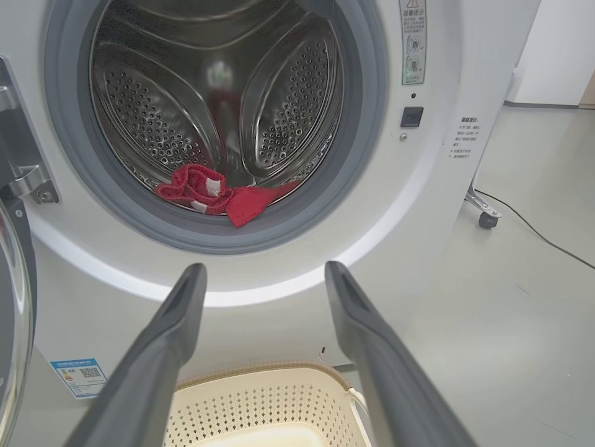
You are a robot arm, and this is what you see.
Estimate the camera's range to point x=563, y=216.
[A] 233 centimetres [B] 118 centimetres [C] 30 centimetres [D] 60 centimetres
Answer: B
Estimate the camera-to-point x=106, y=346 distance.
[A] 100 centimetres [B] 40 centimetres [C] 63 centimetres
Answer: B
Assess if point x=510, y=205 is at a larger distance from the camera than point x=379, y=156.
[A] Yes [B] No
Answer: A
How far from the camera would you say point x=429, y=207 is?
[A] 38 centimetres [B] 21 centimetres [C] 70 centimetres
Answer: A
